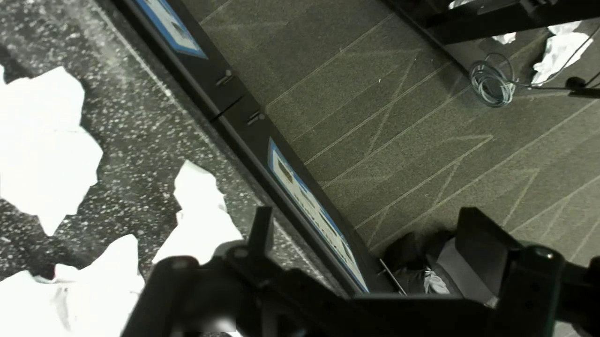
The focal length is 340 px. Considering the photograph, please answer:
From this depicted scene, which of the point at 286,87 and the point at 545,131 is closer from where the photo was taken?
the point at 286,87

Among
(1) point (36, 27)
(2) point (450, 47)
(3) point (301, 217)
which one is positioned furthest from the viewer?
(2) point (450, 47)

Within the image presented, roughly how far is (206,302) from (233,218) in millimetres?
170

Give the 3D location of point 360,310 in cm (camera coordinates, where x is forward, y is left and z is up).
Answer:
(7.9, -1.3, -3.2)

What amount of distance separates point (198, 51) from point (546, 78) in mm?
1142

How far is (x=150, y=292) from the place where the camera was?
95 mm

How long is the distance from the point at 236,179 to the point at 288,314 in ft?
0.624

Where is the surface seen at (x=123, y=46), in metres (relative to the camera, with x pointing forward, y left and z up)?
(0.236, 0.122, 0.085)

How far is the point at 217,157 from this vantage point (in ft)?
0.860

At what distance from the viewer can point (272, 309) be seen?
0.093 metres

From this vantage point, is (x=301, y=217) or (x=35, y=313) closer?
(x=35, y=313)

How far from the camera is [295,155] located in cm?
99.9

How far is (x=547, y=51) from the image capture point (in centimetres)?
111.3

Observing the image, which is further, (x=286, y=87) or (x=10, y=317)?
(x=286, y=87)

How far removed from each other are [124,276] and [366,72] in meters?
0.981

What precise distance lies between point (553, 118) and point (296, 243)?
4.261ft

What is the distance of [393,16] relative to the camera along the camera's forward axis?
1059 mm

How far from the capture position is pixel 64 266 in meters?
0.250

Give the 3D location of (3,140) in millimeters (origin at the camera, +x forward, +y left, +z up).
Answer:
(215, 186, 19)

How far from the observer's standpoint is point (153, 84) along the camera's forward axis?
0.801 feet

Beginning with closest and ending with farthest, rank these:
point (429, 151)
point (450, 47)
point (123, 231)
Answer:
point (123, 231)
point (450, 47)
point (429, 151)

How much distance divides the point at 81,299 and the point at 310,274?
0.172m

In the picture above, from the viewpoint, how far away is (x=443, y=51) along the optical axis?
3.509ft
